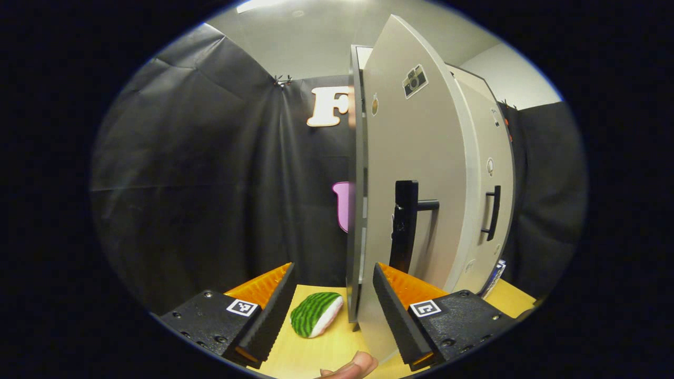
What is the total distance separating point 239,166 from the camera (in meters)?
0.552

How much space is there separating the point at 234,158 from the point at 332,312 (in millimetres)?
693

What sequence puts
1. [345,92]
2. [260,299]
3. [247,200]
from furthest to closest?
[345,92] > [247,200] > [260,299]

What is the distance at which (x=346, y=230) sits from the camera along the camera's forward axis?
78.7cm

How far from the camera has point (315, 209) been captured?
2.706 feet

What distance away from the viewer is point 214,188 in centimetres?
41.9

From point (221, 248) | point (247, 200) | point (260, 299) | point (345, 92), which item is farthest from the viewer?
point (345, 92)

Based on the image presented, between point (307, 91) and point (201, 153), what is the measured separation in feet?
2.420

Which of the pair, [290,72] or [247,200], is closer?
[247,200]

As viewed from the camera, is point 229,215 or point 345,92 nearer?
point 229,215

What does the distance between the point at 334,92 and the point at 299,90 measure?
227mm

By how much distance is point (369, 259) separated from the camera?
310 millimetres

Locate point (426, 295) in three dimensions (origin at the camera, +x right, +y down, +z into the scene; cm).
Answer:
(5.8, 7.6, 7.7)

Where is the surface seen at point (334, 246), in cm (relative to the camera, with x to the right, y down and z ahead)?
(-1.1, 32.1, 82.3)

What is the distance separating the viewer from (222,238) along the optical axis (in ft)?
1.448

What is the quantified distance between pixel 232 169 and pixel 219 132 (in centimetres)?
15.8

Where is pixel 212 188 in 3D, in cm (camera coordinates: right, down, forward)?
(-37.4, -0.8, 40.8)

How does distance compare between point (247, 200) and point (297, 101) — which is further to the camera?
point (297, 101)

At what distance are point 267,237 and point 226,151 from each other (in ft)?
1.514

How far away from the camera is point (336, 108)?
0.777 meters

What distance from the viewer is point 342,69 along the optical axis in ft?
2.637

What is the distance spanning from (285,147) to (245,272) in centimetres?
70.6

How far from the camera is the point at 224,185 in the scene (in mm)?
466
